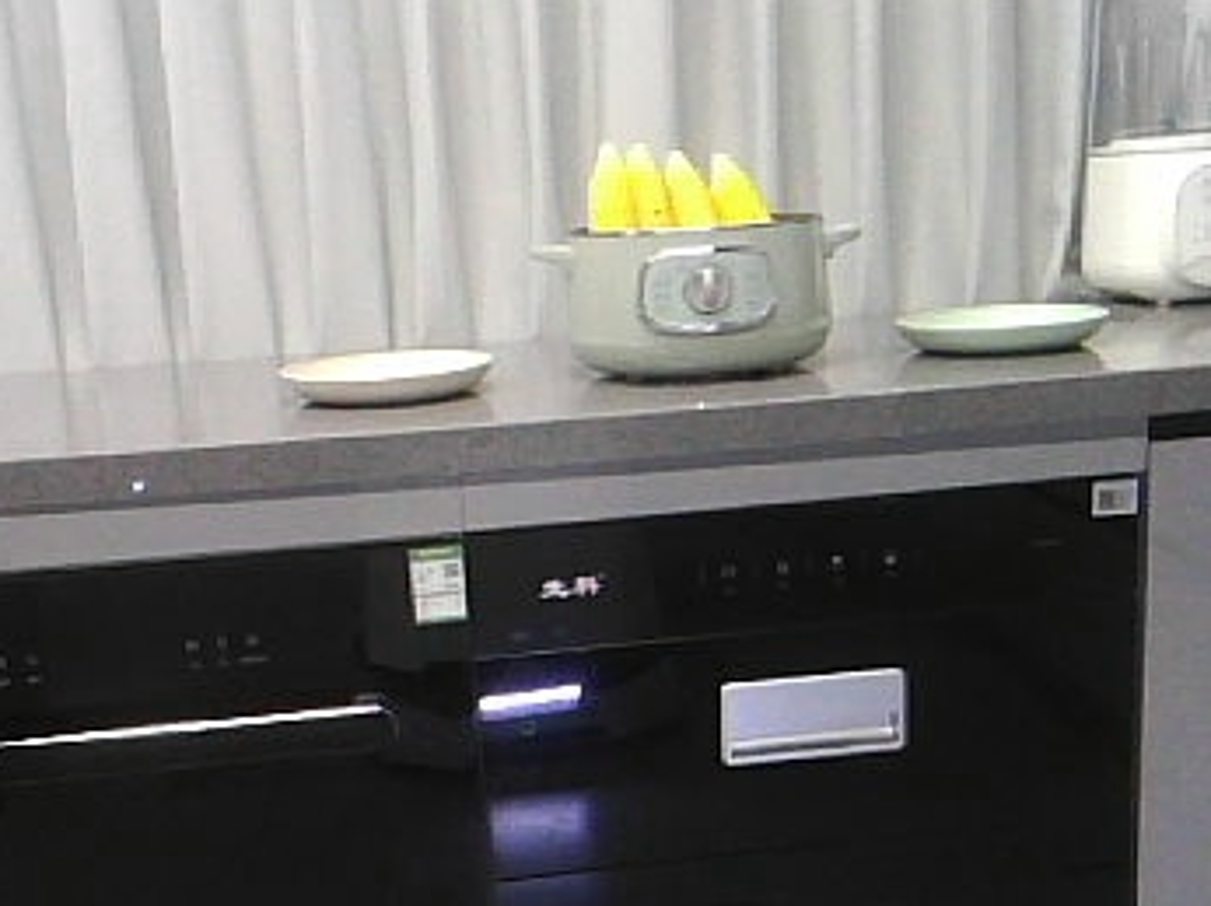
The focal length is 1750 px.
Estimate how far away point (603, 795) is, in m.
1.510
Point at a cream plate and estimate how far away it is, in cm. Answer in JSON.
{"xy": [390, 376], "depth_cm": 162.7}
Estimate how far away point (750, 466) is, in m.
1.446
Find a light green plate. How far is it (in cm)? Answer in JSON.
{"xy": [999, 323], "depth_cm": 159.5}
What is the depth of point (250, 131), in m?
1.936
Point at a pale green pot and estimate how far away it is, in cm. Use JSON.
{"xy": [698, 302], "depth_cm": 149.9}
